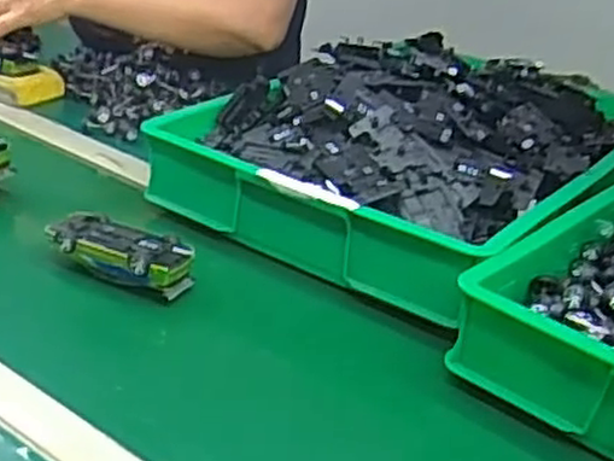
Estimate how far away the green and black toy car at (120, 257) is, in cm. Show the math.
Opposite edges: (45, 228), (193, 278)
Actual span ≈ 13.5 cm
Apparent span = sqrt((193 - 45)^2 + (278 - 228)^2) = 156 px
Focal length ≈ 870 px
Depth = focal length * actual span / apparent span = 870 * 13.5 / 156 = 75.3 cm
